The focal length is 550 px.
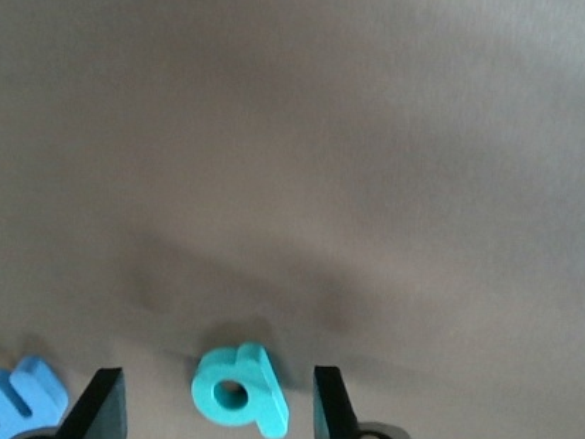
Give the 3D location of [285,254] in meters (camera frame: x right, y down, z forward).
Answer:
(-0.002, 0.009, 0.153)

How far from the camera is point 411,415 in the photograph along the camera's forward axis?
176 millimetres

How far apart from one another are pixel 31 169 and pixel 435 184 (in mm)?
107

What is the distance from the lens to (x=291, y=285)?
0.516 ft

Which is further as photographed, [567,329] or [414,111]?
[567,329]

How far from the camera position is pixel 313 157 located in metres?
0.141

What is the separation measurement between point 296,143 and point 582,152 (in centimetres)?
7.0

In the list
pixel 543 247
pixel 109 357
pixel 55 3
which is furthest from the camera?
pixel 109 357

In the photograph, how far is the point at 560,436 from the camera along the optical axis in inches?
6.98

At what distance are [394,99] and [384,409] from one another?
0.319 feet

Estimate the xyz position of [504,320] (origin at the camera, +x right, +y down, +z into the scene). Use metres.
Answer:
(0.059, 0.028, 0.160)

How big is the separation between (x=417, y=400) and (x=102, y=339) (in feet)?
0.322

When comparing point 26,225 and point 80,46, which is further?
point 26,225

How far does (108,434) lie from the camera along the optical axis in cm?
14.4

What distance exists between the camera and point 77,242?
0.503 feet

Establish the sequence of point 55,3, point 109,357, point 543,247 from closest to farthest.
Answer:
point 55,3, point 543,247, point 109,357

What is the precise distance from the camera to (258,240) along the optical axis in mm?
151

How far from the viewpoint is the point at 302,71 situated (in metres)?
0.131

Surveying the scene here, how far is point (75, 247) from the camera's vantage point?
154 mm

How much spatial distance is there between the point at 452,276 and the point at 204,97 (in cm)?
8.2

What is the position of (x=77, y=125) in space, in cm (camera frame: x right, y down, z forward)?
(-5.6, -2.5, 13.8)

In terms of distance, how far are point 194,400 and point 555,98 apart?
0.129 meters

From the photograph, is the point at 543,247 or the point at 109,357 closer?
the point at 543,247
